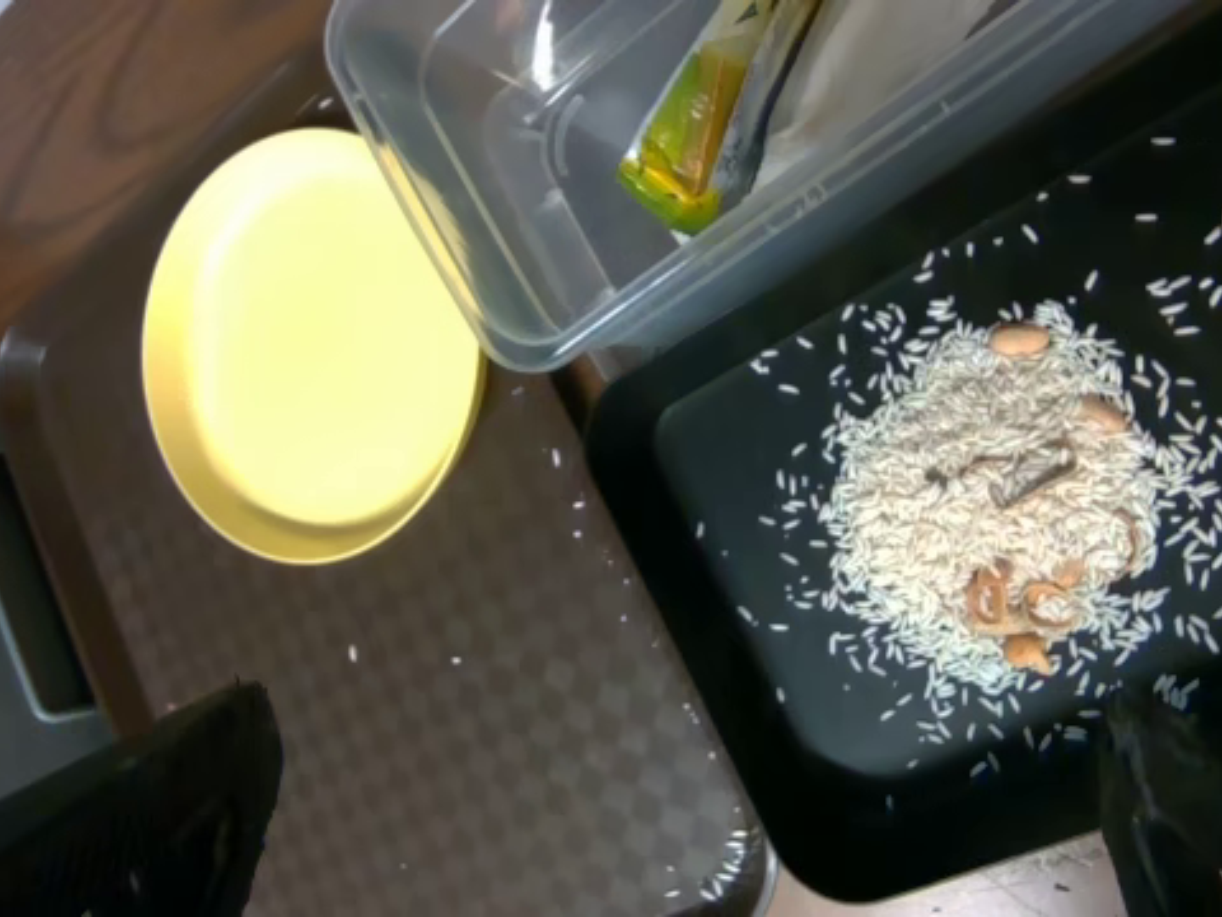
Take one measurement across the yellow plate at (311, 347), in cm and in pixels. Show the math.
True size ≈ 18.1 cm
Edges: (201, 189), (393, 531)
Size in the image = sqrt((393 - 201)^2 + (531 - 189)^2) = 392 px
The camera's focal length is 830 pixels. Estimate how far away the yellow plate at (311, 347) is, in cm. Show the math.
Distance from the camera = focal length * true size / size in the image = 830 * 18.1 / 392 = 38.3 cm
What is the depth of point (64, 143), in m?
0.428
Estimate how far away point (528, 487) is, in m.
0.335
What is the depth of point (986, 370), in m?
0.272
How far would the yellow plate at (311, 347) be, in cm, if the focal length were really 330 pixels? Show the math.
Distance from the camera = focal length * true size / size in the image = 330 * 18.1 / 392 = 15.2 cm
